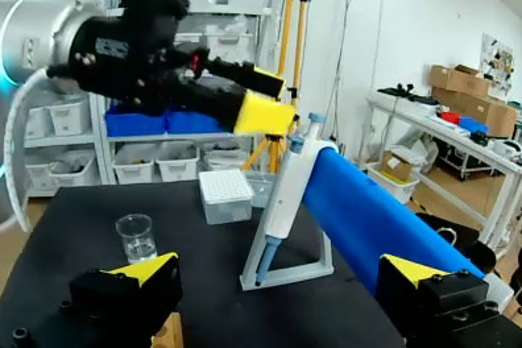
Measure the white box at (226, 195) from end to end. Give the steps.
Physical size ≈ 11.0 cm
Opposite edges: (201, 199), (252, 192)
Size in pixels = sqrt((252 - 201)^2 + (199 - 192)^2) = 51 px
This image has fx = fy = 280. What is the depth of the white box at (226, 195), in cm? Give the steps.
Depth = focal length * physical size / size in pixels = 280 * 11.0 / 51 = 60.4 cm
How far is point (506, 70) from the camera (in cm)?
333.8
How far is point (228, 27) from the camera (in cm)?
146.7
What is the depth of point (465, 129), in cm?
162.9
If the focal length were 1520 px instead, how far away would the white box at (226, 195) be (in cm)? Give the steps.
Depth = focal length * physical size / size in pixels = 1520 * 11.0 / 51 = 327.8 cm
